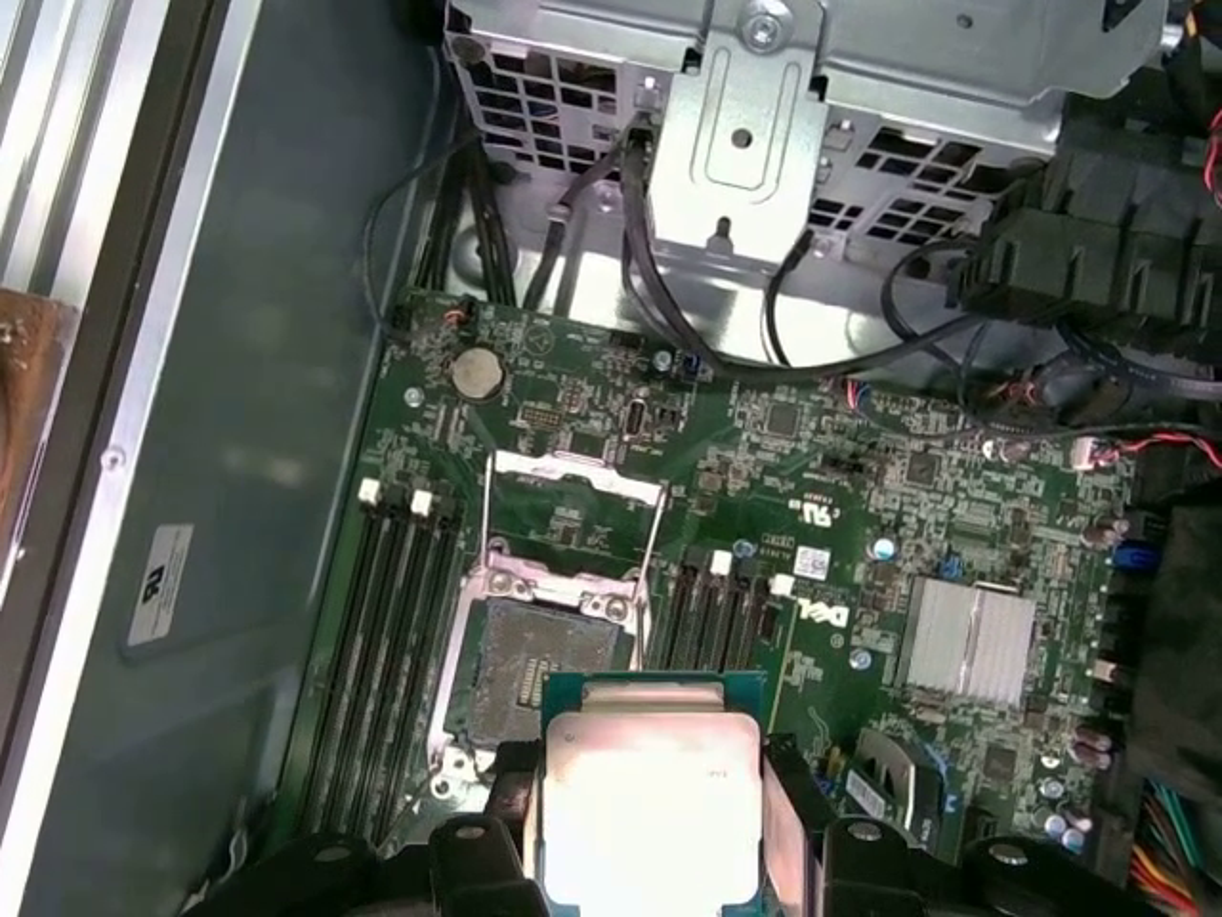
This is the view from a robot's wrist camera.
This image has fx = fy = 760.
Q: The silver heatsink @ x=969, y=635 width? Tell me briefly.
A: Measured across, the silver heatsink @ x=969, y=635 comes to 4.7 cm.
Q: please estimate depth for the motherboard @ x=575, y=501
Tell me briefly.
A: The motherboard @ x=575, y=501 lies at roughly 30.1 cm from the camera.
